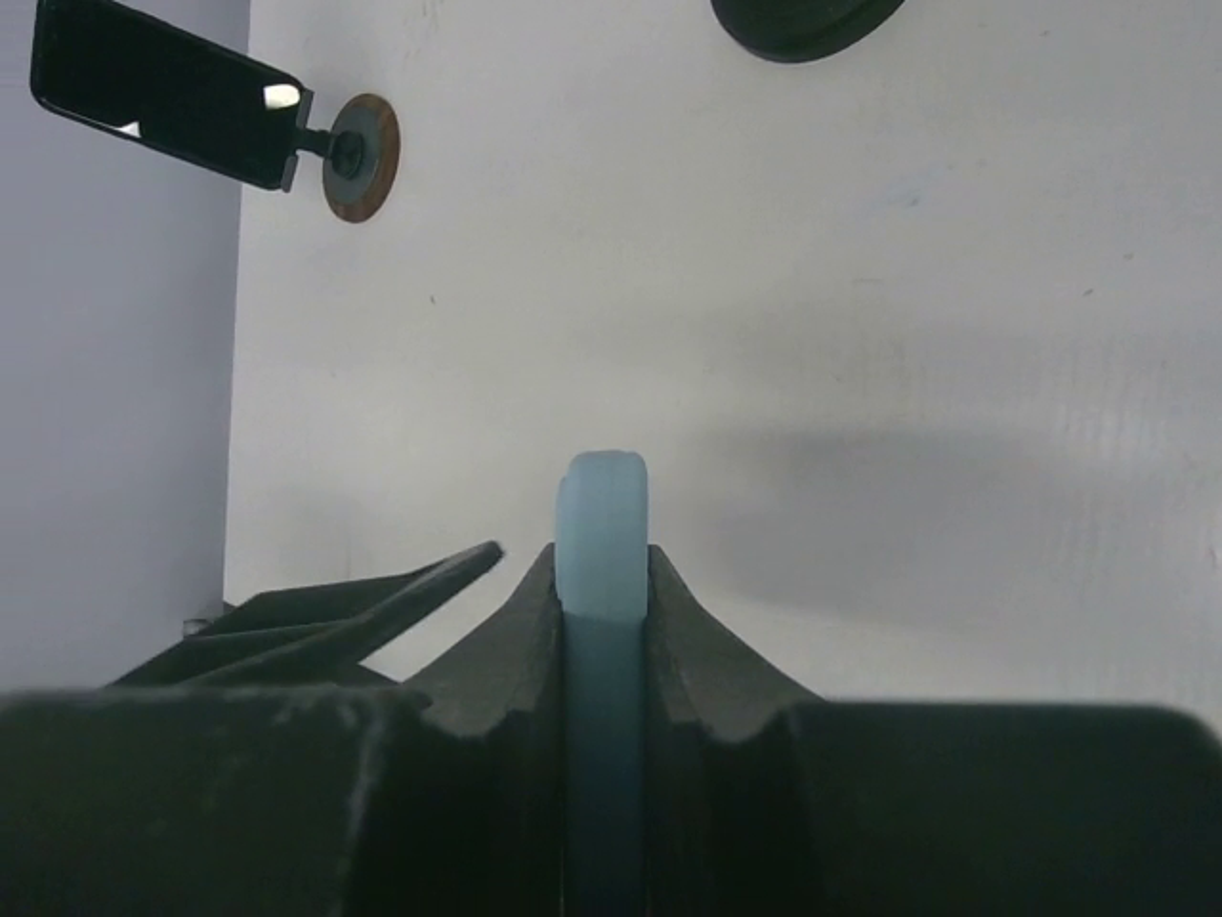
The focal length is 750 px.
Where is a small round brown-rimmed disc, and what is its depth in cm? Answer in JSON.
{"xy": [358, 195], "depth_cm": 54.8}
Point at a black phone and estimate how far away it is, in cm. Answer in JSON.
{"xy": [111, 67], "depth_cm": 45.3}
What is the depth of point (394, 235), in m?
0.537
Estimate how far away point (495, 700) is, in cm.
7.4
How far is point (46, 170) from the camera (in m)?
0.628
